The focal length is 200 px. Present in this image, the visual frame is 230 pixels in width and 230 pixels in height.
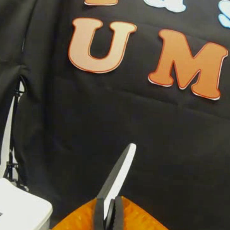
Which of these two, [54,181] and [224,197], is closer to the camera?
[224,197]

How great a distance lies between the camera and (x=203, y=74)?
3.566ft

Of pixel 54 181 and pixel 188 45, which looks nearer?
pixel 188 45

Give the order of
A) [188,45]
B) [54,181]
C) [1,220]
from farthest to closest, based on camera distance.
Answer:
[54,181] > [188,45] > [1,220]

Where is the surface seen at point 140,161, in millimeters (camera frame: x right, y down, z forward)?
(152, 323, 1202)

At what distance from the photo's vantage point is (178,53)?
1.101m

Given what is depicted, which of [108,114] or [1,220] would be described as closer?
[1,220]

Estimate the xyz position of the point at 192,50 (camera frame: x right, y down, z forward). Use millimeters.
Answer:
(461, -432, 1088)

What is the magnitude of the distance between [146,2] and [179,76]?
1.961 ft

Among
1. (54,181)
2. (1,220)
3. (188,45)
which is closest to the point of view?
(1,220)

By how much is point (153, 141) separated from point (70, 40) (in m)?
0.894

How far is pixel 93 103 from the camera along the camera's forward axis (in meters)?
1.230

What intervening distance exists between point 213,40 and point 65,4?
1.029 m

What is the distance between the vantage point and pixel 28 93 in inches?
53.98

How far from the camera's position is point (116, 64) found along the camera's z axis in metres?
1.174

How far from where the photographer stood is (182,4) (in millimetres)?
1075

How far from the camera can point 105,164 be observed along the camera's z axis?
126.2 cm

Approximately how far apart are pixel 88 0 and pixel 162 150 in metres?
1.209

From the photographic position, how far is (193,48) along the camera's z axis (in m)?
1.085

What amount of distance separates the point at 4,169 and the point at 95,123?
1.043 m

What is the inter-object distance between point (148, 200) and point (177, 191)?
0.205m

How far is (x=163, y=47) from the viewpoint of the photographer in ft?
3.650

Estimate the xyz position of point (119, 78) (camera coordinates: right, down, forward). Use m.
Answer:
(0.029, -0.244, 1.181)
